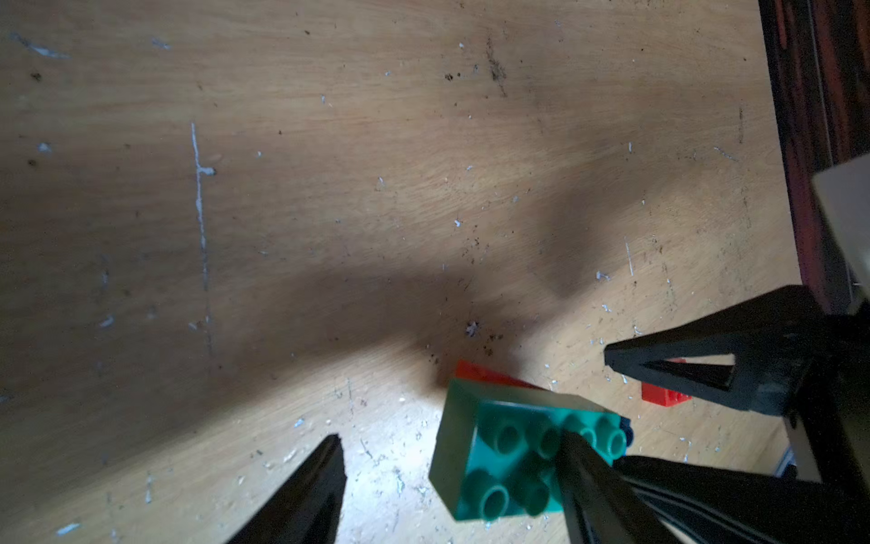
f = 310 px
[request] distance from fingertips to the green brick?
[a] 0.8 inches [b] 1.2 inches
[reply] a
